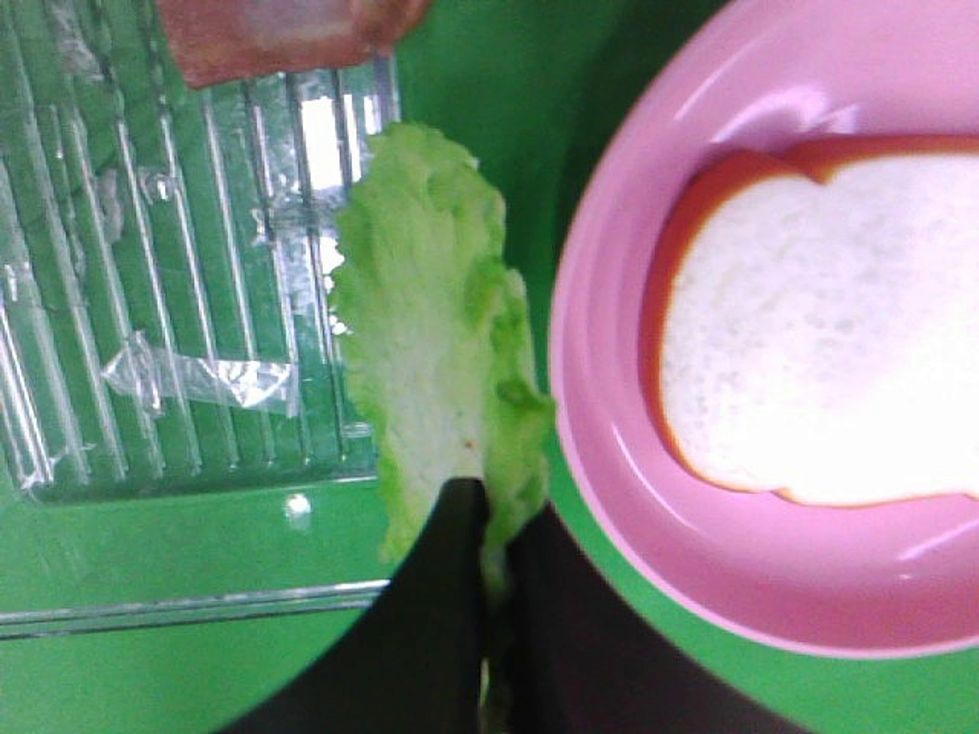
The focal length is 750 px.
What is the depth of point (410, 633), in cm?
7.5
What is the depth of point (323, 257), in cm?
20.6
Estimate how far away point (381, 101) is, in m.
0.19
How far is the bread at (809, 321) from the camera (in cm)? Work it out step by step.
True size ≈ 10.0 cm
Edge pixels: (809, 141), (809, 503)
Size in the image = 503 − 141 = 362 px
Depth = focal length × true size / size in the image = 750 × 10.0 / 362 = 20.7 cm
